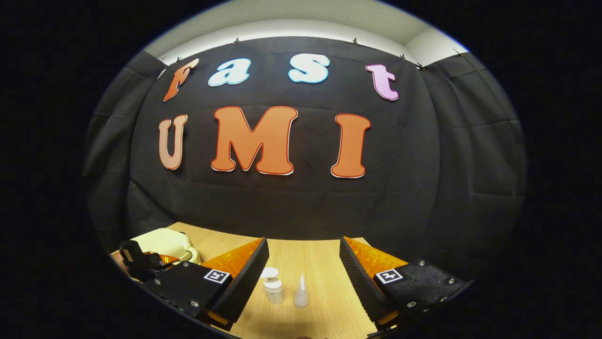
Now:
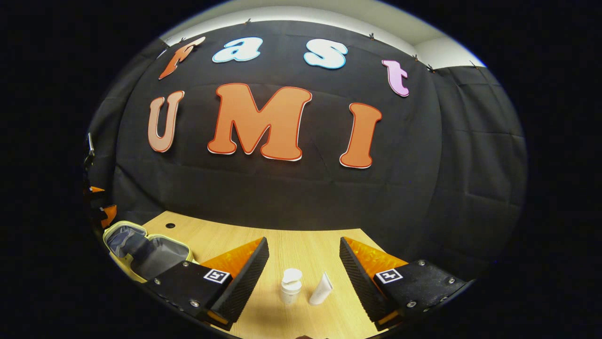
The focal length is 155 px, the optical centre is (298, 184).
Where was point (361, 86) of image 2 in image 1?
[346, 96]
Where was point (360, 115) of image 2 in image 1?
[347, 126]
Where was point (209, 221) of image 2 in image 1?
[216, 231]
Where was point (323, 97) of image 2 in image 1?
[309, 112]
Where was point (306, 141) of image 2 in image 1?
[297, 156]
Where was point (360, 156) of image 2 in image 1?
[351, 166]
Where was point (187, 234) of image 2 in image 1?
[195, 241]
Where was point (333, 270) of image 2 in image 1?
[328, 277]
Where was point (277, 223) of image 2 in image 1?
[278, 233]
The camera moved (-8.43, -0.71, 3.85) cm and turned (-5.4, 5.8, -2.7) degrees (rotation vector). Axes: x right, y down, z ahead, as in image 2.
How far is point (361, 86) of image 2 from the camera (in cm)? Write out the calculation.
In image 1: (346, 96)
Lens distortion: too large to triangulate
Depth by eye ≈ 46.6 cm
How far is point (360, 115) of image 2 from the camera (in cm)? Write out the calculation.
In image 1: (347, 126)
Lens distortion: too large to triangulate
Depth by eye ≈ 51.6 cm
